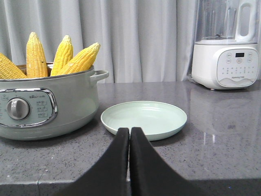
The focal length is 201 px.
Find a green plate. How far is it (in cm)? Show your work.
Location: (143, 119)
Opposite edges: (102, 112), (183, 126)
Apparent size = sqrt((183 - 102)^2 + (126 - 112)^2) = 82 px
Actual size: about 19.2 cm
Distance from the camera = focal length * actual size / apparent size = 201 * 19.2 / 82 = 47.1 cm
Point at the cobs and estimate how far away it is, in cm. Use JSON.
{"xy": [35, 55], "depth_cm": 52.5}
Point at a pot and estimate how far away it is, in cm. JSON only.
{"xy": [45, 106], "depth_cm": 37.5}
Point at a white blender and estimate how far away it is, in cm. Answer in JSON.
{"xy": [225, 45], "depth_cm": 69.3}
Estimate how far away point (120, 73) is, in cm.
92.3
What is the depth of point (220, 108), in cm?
57.7
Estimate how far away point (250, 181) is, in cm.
30.6
